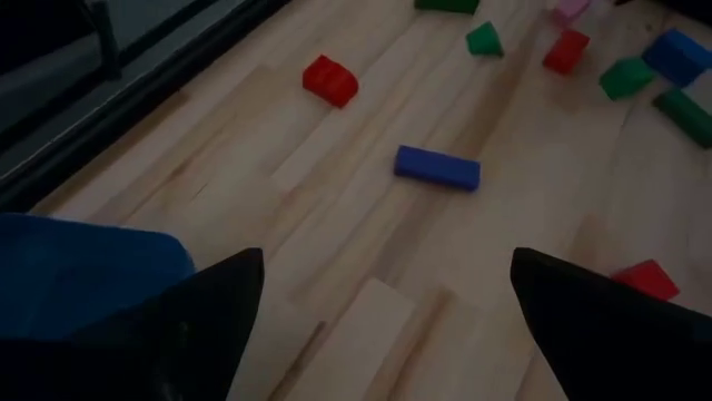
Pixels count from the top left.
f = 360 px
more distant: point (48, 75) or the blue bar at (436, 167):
point (48, 75)
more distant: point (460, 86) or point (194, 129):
point (460, 86)
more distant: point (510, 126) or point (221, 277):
point (510, 126)
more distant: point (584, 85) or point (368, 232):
point (584, 85)
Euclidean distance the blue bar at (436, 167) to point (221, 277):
259 millimetres
